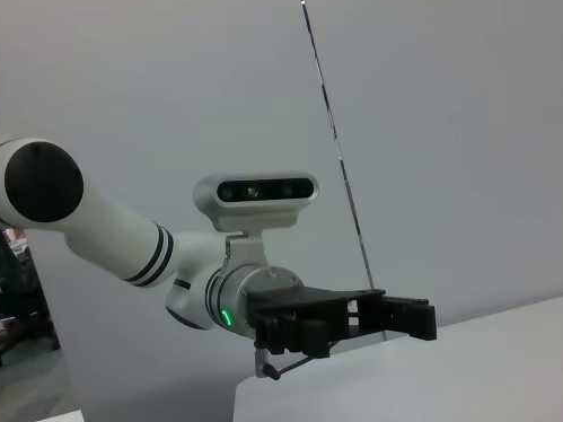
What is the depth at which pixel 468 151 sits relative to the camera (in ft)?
2.775

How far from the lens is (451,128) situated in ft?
2.759

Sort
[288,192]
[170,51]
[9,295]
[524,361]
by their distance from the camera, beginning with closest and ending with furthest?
[288,192]
[524,361]
[170,51]
[9,295]

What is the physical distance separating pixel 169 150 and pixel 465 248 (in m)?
0.390

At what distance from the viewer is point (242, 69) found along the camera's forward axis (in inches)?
32.50

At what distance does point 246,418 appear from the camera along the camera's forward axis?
29.30 inches

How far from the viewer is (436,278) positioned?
0.871m

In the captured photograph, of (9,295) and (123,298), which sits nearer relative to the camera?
(123,298)

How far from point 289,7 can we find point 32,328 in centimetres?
310.6

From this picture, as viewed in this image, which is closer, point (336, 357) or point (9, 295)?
point (336, 357)

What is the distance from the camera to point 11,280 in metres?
3.312

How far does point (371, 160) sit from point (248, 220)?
295 millimetres

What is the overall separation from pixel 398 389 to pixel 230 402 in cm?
26.0

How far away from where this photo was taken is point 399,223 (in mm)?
860

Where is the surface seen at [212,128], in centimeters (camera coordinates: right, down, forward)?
(-8.4, -10.1, 83.6)

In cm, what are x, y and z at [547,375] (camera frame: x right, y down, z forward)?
(25.7, 15.9, 66.3)

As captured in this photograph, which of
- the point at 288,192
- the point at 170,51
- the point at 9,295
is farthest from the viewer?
the point at 9,295

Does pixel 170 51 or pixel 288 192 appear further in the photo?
pixel 170 51

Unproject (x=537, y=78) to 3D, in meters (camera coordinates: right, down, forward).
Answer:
(0.308, -0.159, 0.833)

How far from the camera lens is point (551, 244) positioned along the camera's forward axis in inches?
34.06

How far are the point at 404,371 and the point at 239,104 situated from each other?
36.8 centimetres

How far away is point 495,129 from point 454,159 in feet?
0.201

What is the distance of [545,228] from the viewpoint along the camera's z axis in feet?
2.827
